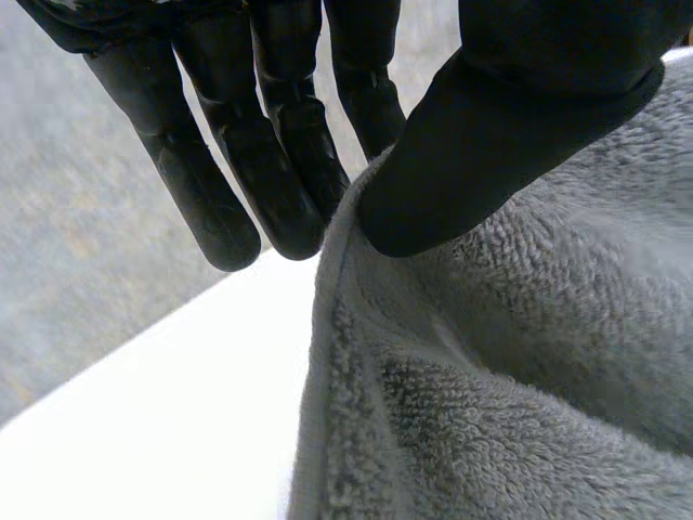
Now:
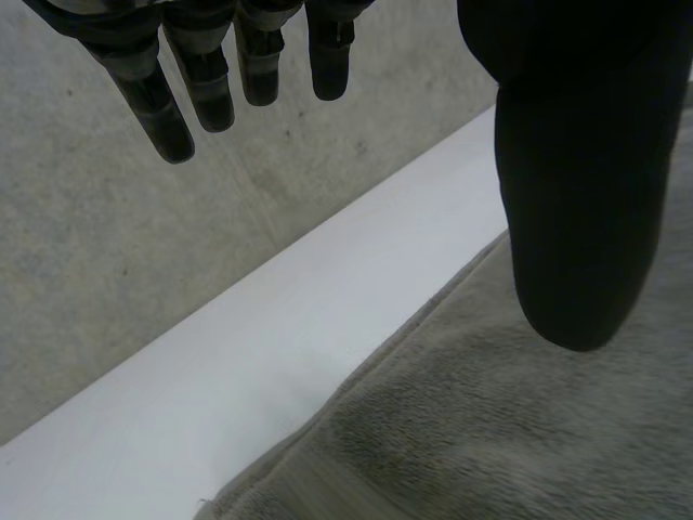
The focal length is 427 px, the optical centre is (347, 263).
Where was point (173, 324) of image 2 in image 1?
[212, 284]
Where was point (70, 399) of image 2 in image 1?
[120, 347]
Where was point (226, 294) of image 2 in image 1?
[261, 259]
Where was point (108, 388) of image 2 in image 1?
[156, 340]
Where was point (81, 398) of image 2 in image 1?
[131, 347]
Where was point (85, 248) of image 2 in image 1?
[136, 211]
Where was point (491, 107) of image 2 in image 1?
hidden
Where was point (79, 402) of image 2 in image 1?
[129, 351]
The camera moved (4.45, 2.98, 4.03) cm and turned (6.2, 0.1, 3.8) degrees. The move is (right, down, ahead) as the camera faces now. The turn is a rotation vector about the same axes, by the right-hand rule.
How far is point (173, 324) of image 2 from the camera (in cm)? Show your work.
Match in image 1: (212, 284)
Lens distortion: small
Without the rotation = (212, 284) rotated by (-6.2, -0.1, -3.8) degrees = (213, 340)
Disparity in x = 213 − 173 = 40 px
Pixels from centre = 213 − 347 = -134 px
Depth = (focal length × move right − pixels from centre × move ahead) / disparity = (427 × 4.45 − (-134) × 4.03) / 40 = (1900.15 − (-540.02)) / 40 = 2440.17 / 40 = 61.0 cm
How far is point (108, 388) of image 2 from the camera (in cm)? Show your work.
Match in image 1: (156, 340)
Lens distortion: small
Without the rotation = (156, 340) rotated by (-6.2, -0.1, -3.8) degrees = (157, 402)
Disparity in x = 157 − 108 = 49 px
Pixels from centre = 157 − 347 = -190 px
Depth = (focal length × move right − pixels from centre × move ahead) / disparity = (427 × 4.45 − (-190) × 4.03) / 49 = (1900.15 − (-765.7)) / 49 = 2665.85 / 49 = 54.4 cm
